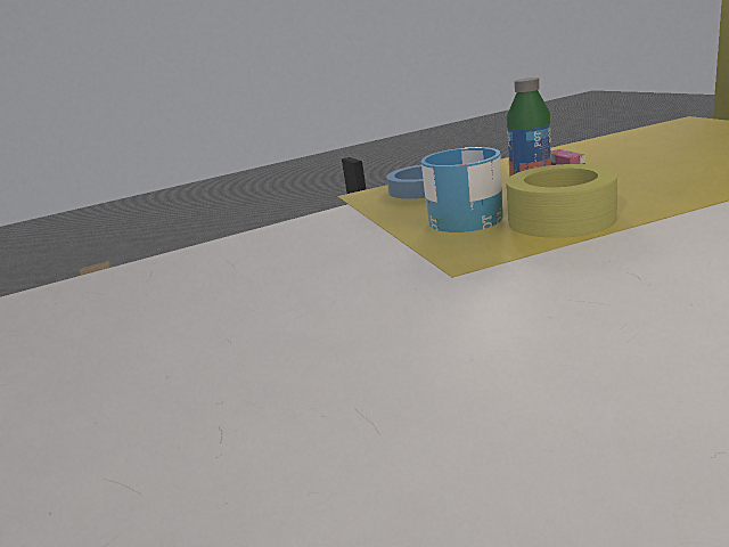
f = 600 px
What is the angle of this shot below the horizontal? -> 22 degrees
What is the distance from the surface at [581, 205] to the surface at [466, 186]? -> 12.1 cm
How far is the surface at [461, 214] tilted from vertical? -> 2 degrees
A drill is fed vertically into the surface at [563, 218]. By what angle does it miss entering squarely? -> 90 degrees
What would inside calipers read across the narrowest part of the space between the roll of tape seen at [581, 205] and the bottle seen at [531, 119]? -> 5.9 cm
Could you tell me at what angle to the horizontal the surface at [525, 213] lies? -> 90 degrees
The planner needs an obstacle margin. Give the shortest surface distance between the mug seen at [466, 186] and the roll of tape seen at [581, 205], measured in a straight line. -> 0.8 cm
